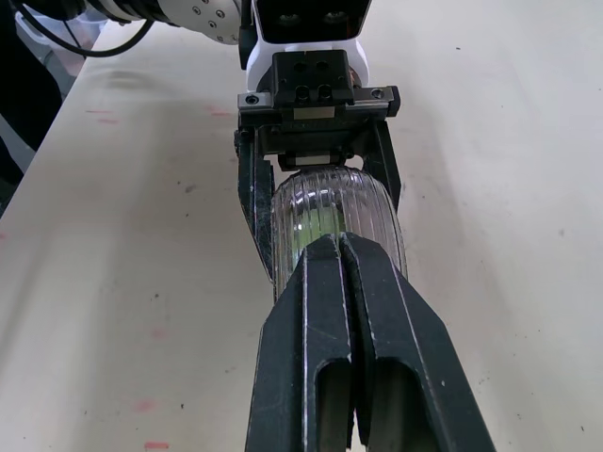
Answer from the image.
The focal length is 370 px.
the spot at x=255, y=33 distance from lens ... 7 inches
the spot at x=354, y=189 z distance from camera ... 5 inches
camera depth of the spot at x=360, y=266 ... 3 inches
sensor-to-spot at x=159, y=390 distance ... 7 inches
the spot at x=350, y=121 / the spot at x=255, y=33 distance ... 3 inches
